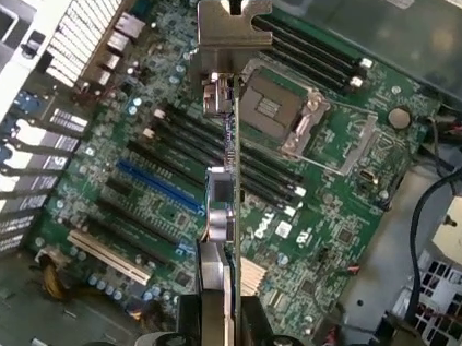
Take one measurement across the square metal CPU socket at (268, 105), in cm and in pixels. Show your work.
Physical span ≈ 4.7 cm
Edge pixels: (255, 128), (280, 86)
Apparent span = √((280 − 255)² + (128 − 86)²) = 49 px
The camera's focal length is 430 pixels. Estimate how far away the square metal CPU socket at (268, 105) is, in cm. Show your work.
Depth = focal length × physical span / apparent span = 430 × 4.7 / 49 = 41.2 cm
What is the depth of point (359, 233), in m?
0.393
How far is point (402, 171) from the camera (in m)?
0.392
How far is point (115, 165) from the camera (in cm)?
41.0
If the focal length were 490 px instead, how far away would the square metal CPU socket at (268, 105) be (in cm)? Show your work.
Depth = focal length × physical span / apparent span = 490 × 4.7 / 49 = 47.0 cm
